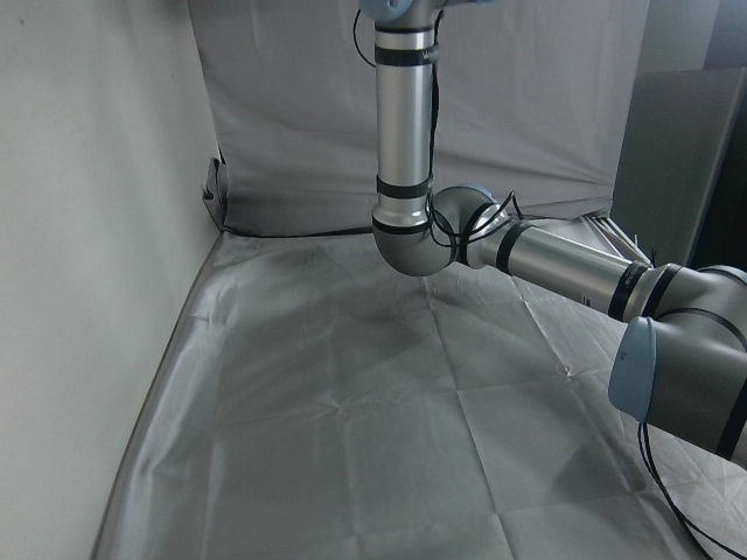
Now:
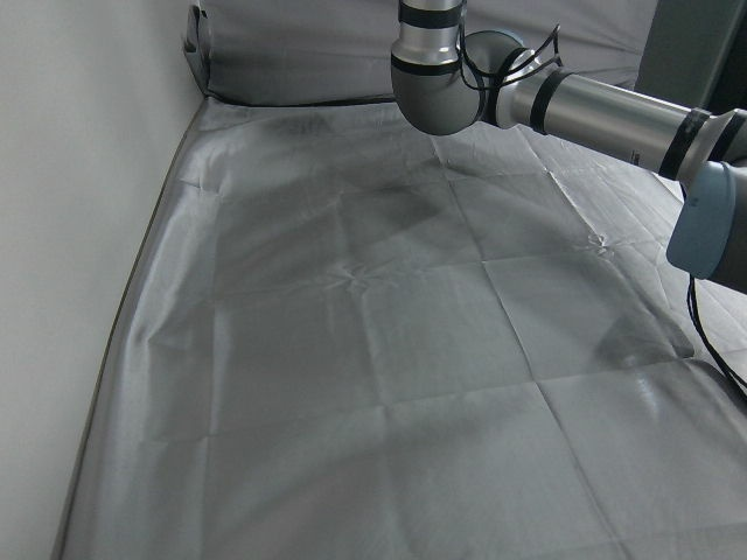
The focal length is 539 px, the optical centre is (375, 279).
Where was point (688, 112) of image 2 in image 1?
[628, 264]
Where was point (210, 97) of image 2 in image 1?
[225, 232]
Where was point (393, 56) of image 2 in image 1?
[374, 218]
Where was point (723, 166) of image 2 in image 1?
[648, 322]
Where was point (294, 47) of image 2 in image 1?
[301, 186]
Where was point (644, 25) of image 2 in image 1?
[613, 161]
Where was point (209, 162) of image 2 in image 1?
[219, 297]
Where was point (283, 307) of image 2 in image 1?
[274, 437]
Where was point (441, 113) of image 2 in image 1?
[417, 262]
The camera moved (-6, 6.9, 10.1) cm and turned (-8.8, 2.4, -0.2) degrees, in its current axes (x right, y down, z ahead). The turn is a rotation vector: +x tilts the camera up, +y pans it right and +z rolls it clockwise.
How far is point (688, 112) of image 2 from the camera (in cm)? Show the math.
Same point in image 1: (628, 264)
Lens distortion: small
With the camera's turn undone = (628, 264) rotated by (8.8, -2.4, 0.2) degrees = (605, 182)
Disparity in x = 605 - 688 = -83 px
Pixels from centre = 605 - 375 = 230 px
Depth = (focal length × move right - pixels from centre × move ahead) / disparity = (539 × (-6) - 230 × 10.1) / (-83) = (-3234 - 2323) / (-83) = -5557 / (-83) = 67.0 cm
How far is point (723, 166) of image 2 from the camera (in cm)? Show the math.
Same point in image 1: (648, 322)
Lens distortion: small
With the camera's turn undone = (648, 322) rotated by (8.8, -2.4, 0.2) degrees = (620, 240)
Disparity in x = 620 - 723 = -103 px
Pixels from centre = 620 - 375 = 245 px
Depth = (focal length × move right - pixels from centre × move ahead) / disparity = (539 × (-6) - 245 × 10.1) / (-103) = (-3234 - 2474.5) / (-103) = -5708.5 / (-103) = 55.4 cm
